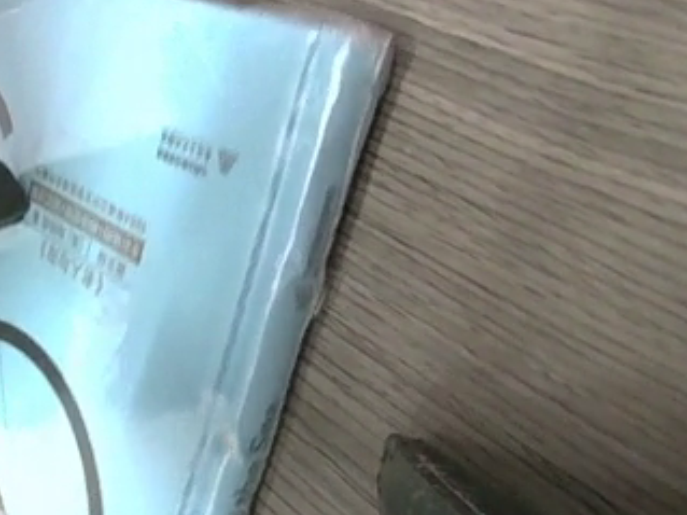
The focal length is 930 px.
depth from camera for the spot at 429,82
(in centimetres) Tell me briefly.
Approximately 15.4 centimetres.

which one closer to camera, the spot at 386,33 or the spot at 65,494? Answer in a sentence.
The spot at 386,33 is the nearer one.

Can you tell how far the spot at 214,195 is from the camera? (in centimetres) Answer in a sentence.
The camera is 16.9 centimetres from the spot at 214,195.

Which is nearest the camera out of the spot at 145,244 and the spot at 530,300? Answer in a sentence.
The closer one is the spot at 530,300.

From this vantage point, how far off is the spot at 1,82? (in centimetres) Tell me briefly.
About 21.5 centimetres from the camera.

